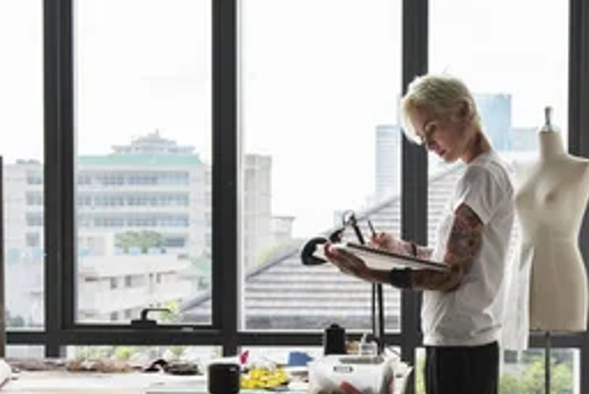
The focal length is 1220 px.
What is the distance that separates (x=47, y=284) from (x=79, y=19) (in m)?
1.21

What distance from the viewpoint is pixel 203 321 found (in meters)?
5.58

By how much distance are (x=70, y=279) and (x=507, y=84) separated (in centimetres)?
217

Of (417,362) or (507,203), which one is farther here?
(417,362)

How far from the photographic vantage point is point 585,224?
5.42 m

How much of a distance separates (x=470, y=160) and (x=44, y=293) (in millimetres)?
2648

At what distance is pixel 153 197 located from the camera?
5647 mm

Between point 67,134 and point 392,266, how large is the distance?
2.53 metres

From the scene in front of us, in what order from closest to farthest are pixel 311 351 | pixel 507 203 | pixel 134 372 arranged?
1. pixel 507 203
2. pixel 134 372
3. pixel 311 351

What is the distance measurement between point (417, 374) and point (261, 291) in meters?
0.82

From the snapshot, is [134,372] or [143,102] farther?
[143,102]

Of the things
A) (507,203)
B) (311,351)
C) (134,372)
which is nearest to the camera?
(507,203)

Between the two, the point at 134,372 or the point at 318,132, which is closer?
the point at 134,372

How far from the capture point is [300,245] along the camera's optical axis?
5630 mm

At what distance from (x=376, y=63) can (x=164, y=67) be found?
37.9 inches

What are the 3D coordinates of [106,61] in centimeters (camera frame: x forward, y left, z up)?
(569, 85, 61)

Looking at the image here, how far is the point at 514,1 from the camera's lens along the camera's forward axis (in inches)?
218

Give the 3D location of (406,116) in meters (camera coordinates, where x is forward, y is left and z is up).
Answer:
(3.70, -0.34, 0.24)

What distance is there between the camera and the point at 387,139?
5.56 meters

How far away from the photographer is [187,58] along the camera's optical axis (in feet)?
18.6

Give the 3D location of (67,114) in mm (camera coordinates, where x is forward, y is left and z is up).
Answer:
(5667, 1021, 370)

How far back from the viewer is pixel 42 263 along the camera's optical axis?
222 inches

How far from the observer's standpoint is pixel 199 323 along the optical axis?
558 cm
